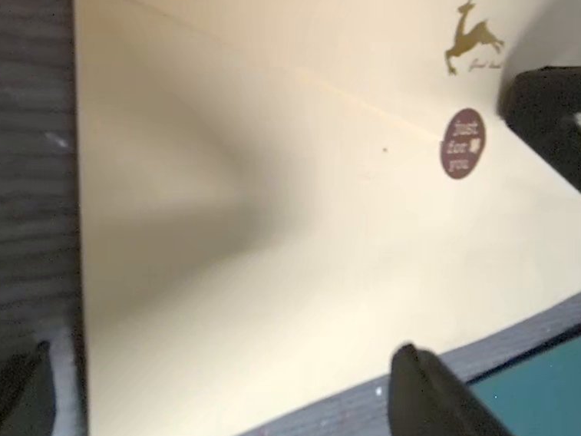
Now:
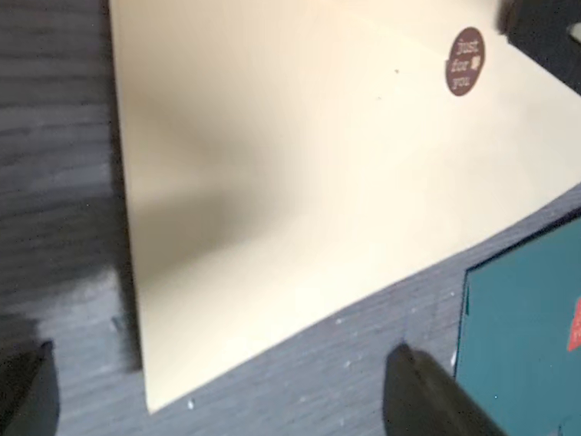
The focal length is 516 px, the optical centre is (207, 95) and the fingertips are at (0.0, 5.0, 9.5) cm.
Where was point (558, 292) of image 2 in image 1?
[566, 416]
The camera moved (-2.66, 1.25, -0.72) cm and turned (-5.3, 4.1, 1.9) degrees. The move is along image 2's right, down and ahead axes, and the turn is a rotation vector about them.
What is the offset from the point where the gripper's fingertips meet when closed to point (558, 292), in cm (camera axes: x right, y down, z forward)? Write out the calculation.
Match in image 1: (566, 416)
Lens distortion: small
With the camera's turn undone = (566, 416) rotated by (5.3, -4.1, -1.9) degrees = (507, 331)
Parallax in x = 507 - 558 = -51 px
Pixels from centre = 507 - 207 = 300 px
Depth = (focal length * move right - pixels from centre * move ahead) / parallax = (516 * (-2.66) - 300 * (-0.72)) / (-51) = (-1372.56 - (-216)) / (-51) = -1156.56 / (-51) = 22.7 cm
Right of the camera ~ 15.4 cm
Down from the camera ~ 8.2 cm
From the fingertips = (right, down, depth) - fingertips = (15.4, 8.2, 22.7) - (0.0, 5.0, 9.5) = (15.4, 3.2, 13.2) cm
Between the fingers? no
